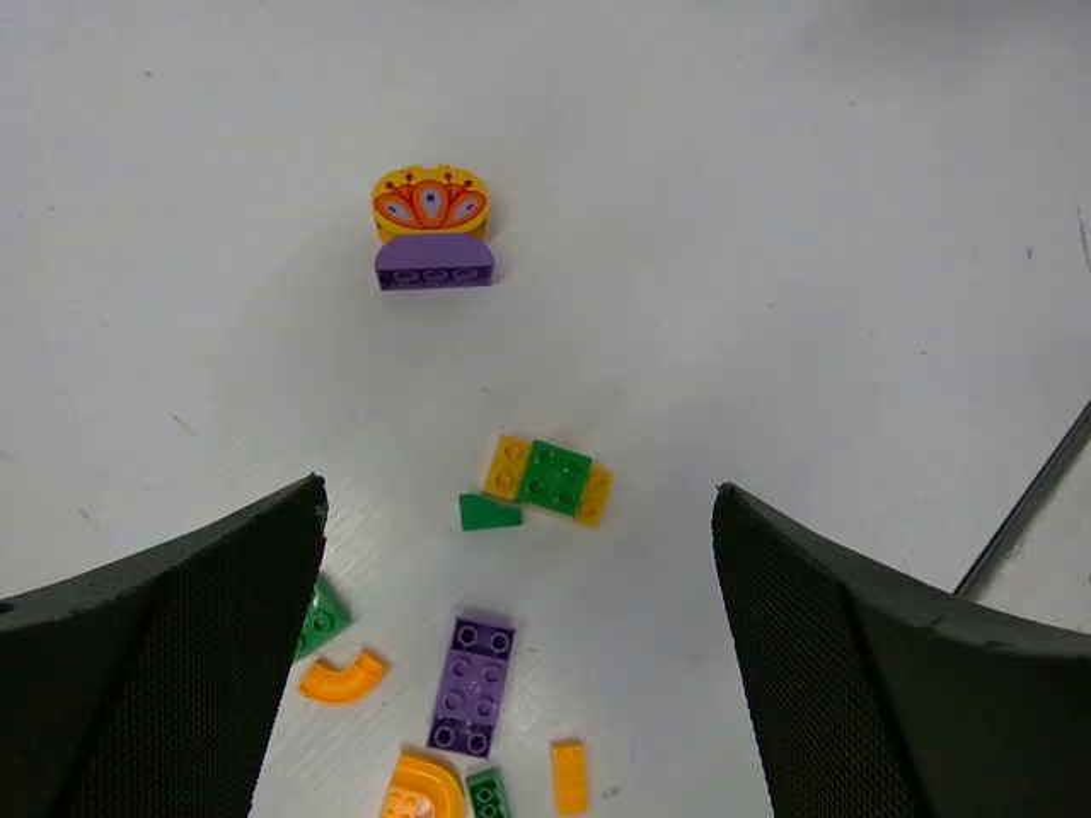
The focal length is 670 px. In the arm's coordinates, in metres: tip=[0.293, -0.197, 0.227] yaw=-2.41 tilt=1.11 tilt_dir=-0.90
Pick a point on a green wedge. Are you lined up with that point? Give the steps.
Green wedge: pixel (488, 512)
Going straight down, the gripper lands at: (482, 535)
Gap right in the image ~ 0.002 m
Gap up in the image ~ 0.011 m
Image right, in the arm's axes = (cos(yaw), sin(yaw)) = (cos(-2.41), sin(-2.41)) = (-0.744, -0.668)
Image up, in the arm's axes = (-sin(yaw), cos(yaw)) = (0.668, -0.744)
Move = gap right * image right + gap up * image up = 0.002 * (-0.744, -0.668) + 0.011 * (0.668, -0.744) = (0.006, -0.010) m
Target = tip + move = (0.293, -0.197) + (0.006, -0.010) = (0.299, -0.207) m
Length of the move = sqrt(0.006**2 + (-0.010)**2) = 0.012 m
Lined up (within 0.02 m)? 0.012 < 0.02, so yes
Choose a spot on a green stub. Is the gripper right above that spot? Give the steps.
Green stub: pixel (488, 793)
Going straight down, the gripper lands at: (482, 535)
Gap right in the image ~ 0.007 m
Gap up in the image ~ -0.127 m
Image right, in the arm's axes = (cos(yaw), sin(yaw)) = (cos(-2.41), sin(-2.41)) = (-0.744, -0.668)
Image up, in the arm's axes = (-sin(yaw), cos(yaw)) = (0.668, -0.744)
Move = gap right * image right + gap up * image up = 0.007 * (-0.744, -0.668) + (-0.127) * (0.668, -0.744) = (-0.090, 0.090) m
Target = tip + move = (0.293, -0.197) + (-0.090, 0.090) = (0.203, -0.107) m
Length of the move = sqrt((-0.090)**2 + 0.090**2) = 0.127 m
Lined up (within 0.02 m)? 0.127 >= 0.02, so no
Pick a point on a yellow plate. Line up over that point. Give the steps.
Yellow plate: pixel (505, 464)
Going straight down, the gripper lands at: (482, 535)
Gap right in the image ~ 0.010 m
Gap up in the image ~ 0.037 m
Image right, in the arm's axes = (cos(yaw), sin(yaw)) = (cos(-2.41), sin(-2.41)) = (-0.744, -0.668)
Image up, in the arm's axes = (-sin(yaw), cos(yaw)) = (0.668, -0.744)
Move = gap right * image right + gap up * image up = 0.010 * (-0.744, -0.668) + 0.037 * (0.668, -0.744) = (0.017, -0.034) m
Target = tip + move = (0.293, -0.197) + (0.017, -0.034) = (0.310, -0.231) m
Length of the move = sqrt(0.017**2 + (-0.034)**2) = 0.038 m
Lined up before moving (within 0.02 m)? 0.038 >= 0.02, so no
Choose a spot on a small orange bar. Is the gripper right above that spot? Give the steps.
Small orange bar: pixel (570, 774)
Going straight down, the gripper lands at: (482, 535)
Gap right in the image ~ 0.048 m
Gap up in the image ~ -0.120 m
Image right, in the arm's axes = (cos(yaw), sin(yaw)) = (cos(-2.41), sin(-2.41)) = (-0.744, -0.668)
Image up, in the arm's axes = (-sin(yaw), cos(yaw)) = (0.668, -0.744)
Move = gap right * image right + gap up * image up = 0.048 * (-0.744, -0.668) + (-0.120) * (0.668, -0.744) = (-0.116, 0.057) m
Target = tip + move = (0.293, -0.197) + (-0.116, 0.057) = (0.177, -0.140) m
Length of the move = sqrt((-0.116)**2 + 0.057**2) = 0.129 m
Lined up (within 0.02 m)? 0.129 >= 0.02, so no
